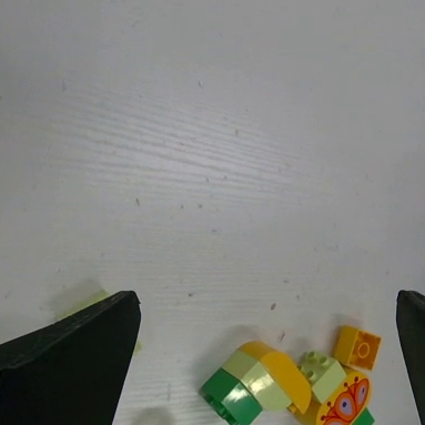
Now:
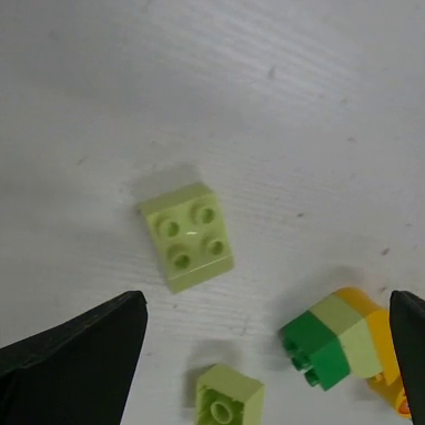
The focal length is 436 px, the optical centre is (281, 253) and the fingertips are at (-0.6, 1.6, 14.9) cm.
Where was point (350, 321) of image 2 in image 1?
[256, 368]
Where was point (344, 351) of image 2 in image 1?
[254, 393]
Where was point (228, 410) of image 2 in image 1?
out of view
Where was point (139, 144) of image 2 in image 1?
[48, 274]
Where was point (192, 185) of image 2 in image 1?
[97, 293]
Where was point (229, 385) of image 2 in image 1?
out of view
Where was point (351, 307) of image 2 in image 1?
[255, 358]
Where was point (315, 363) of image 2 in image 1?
[230, 408]
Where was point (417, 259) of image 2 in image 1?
[304, 306]
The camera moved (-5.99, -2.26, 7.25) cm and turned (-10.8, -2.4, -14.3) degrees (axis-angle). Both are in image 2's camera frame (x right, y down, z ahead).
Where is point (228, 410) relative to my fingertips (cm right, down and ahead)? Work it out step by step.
Match in image 1: out of view, so can't triangulate
Depth by eye: about 22.6 cm
Right of the camera = (x - centre x) * depth / focal length = (228 - 281) * 22.6 / 436 = -2.7 cm
Down from the camera = (y - centre y) * depth / focal length = (410 - 253) * 22.6 / 436 = 8.1 cm
Offset = (right, down, depth) - fingertips = (-2.7, 8.1, 22.6) - (-0.6, 1.6, 14.9) = (-2.1, 6.5, 7.7) cm
Between the fingers? no
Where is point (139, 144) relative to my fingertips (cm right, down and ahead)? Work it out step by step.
Match in image 1: (48, 274)
Lens distortion: small
With the camera's turn undone = (48, 274) rotated by (10.8, 2.4, 14.3) degrees = (79, 136)
Shift in x = 79 - 139 = -60 px
Pixels from centre = 79 - 281 = -202 px
Depth = (focal length * move right - pixels from centre * move ahead) / shift = (436 * (-5.99) - (-202) * 7.25) / (-60) = (-2611.64 - (-1464.5)) / (-60) = -1147.14 / (-60) = 19.1 cm
Right of the camera = (x - centre x) * depth / focal length = (139 - 281) * 19.1 / 436 = -6.2 cm
Down from the camera = (y - centre y) * depth / focal length = (144 - 253) * 19.1 / 436 = -4.8 cm
Offset = (right, down, depth) - fingertips = (-6.2, -4.8, 19.1) - (-0.6, 1.6, 14.9) = (-5.6, -6.4, 4.2) cm
Between the fingers? no
